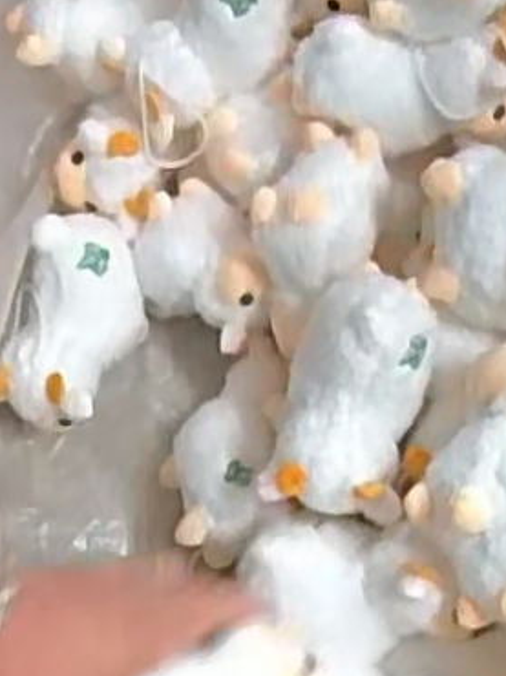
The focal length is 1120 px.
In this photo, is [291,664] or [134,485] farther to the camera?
[134,485]

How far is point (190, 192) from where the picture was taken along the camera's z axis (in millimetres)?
664

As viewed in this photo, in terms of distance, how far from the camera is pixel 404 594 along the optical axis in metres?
0.508

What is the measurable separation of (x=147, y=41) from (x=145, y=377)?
0.638 ft

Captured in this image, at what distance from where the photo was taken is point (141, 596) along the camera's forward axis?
517 millimetres

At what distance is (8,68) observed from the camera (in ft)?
2.350

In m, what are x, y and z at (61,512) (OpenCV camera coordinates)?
(-0.112, 0.103, 0.661)

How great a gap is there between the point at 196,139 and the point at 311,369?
0.167 m

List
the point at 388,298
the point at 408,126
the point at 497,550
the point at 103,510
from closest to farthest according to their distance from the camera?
1. the point at 497,550
2. the point at 388,298
3. the point at 408,126
4. the point at 103,510

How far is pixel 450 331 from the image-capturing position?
56.6 cm

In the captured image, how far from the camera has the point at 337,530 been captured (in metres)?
0.561

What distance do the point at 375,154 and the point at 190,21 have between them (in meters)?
0.126

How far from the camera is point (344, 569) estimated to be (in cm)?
54.3

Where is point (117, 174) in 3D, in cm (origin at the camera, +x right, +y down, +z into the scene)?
(-7.7, -9.2, 65.6)

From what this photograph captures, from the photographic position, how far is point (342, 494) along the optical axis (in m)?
0.540

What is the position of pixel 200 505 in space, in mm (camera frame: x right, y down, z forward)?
(-29, 90, 603)

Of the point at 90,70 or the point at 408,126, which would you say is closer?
the point at 408,126

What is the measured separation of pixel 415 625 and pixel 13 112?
42.4cm

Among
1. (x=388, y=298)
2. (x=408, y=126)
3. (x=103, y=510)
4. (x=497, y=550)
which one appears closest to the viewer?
(x=497, y=550)

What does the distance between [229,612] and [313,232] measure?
0.654 feet

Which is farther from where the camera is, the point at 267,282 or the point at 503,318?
the point at 267,282

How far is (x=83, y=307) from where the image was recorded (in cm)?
64.1

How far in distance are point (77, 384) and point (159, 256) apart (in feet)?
0.283
